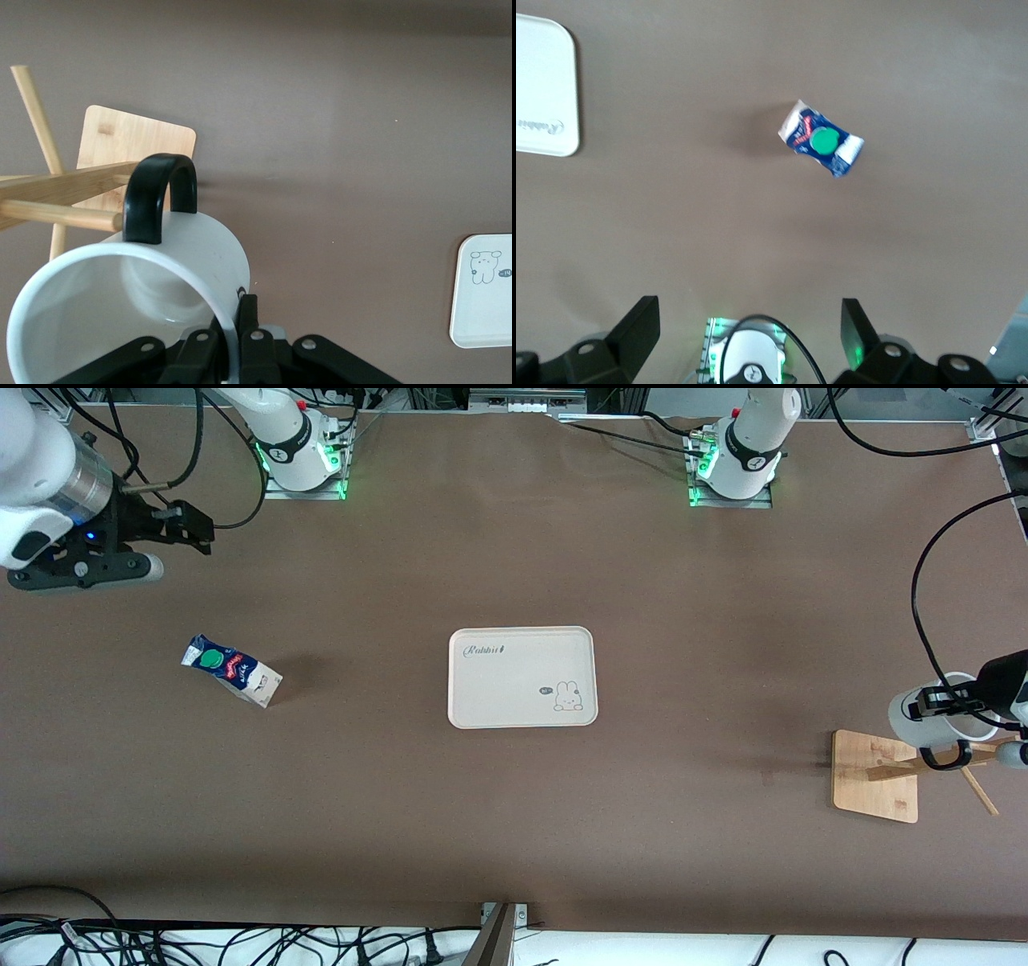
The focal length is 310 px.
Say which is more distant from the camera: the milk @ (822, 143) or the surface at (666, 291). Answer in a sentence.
The surface at (666, 291) is the farther one.
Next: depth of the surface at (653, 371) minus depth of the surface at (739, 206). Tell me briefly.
Something like 13.0 centimeters.
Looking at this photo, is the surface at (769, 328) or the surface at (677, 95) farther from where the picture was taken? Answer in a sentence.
The surface at (769, 328) is further away.
